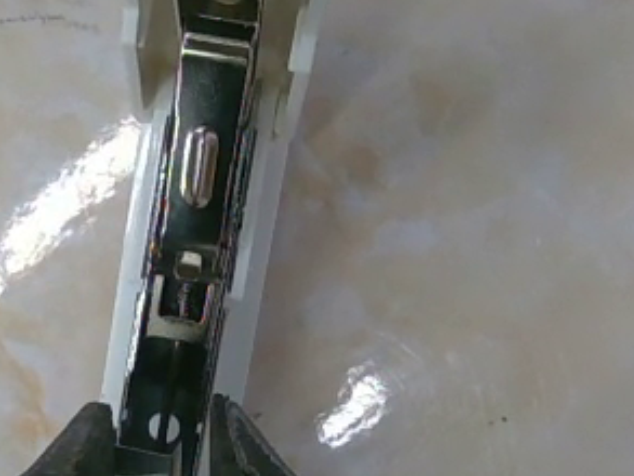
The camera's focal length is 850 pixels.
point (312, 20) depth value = 12.1 centimetres
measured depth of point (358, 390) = 18.6 centimetres
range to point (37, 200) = 17.6 centimetres
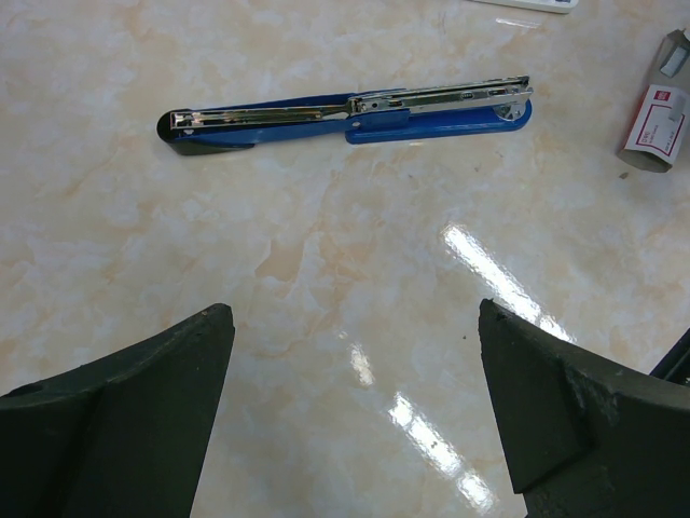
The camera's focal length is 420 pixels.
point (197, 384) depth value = 11.7 centimetres
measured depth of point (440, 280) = 31.3 centimetres
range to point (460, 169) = 33.3 centimetres
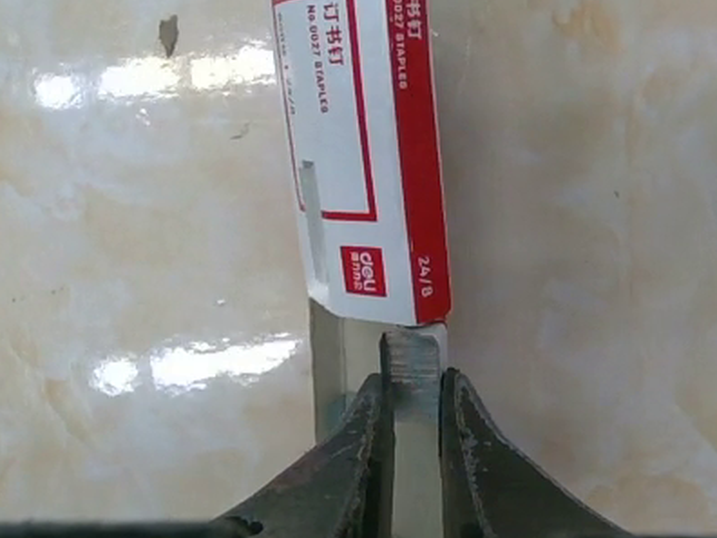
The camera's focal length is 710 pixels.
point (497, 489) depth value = 8.6 centimetres
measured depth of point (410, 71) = 12.7 centimetres
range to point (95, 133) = 17.5 centimetres
